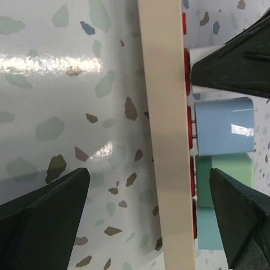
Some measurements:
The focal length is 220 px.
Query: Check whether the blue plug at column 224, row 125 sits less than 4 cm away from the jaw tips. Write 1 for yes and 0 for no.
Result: 0
